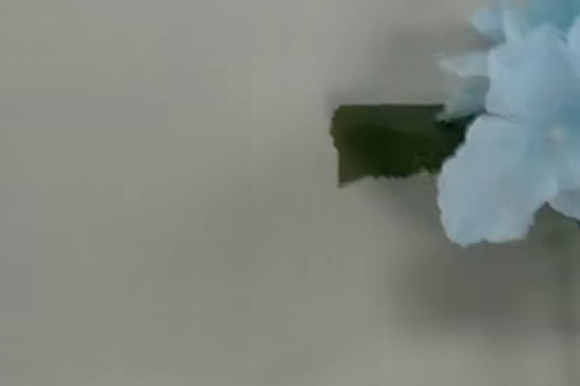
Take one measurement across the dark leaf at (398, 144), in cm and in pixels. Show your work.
True size ~ 2.5 cm
Edges: (398, 105), (398, 177)
Size in pixels = 177 - 105 = 72 px
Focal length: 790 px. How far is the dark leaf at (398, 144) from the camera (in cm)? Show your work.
Depth = focal length * true size / size in pixels = 790 * 2.5 / 72 = 27.4 cm
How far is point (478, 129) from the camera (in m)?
0.212
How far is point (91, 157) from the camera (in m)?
0.221
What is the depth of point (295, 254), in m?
0.251
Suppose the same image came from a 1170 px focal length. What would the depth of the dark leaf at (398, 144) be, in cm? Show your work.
Depth = focal length * true size / size in pixels = 1170 * 2.5 / 72 = 40.6 cm
